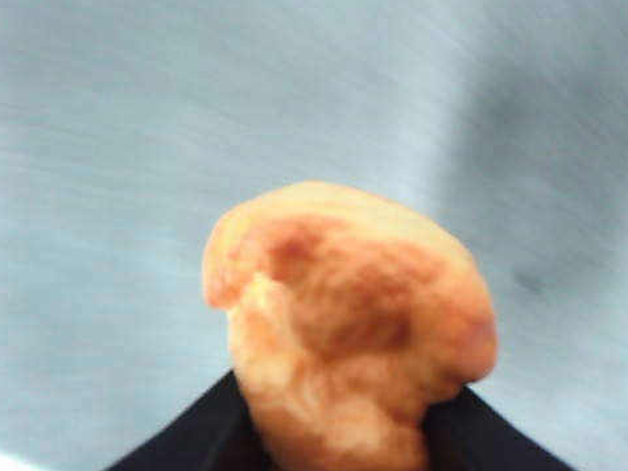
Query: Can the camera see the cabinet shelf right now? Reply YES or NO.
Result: NO
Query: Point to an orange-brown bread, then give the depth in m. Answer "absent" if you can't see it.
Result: [351, 339], 0.084 meters
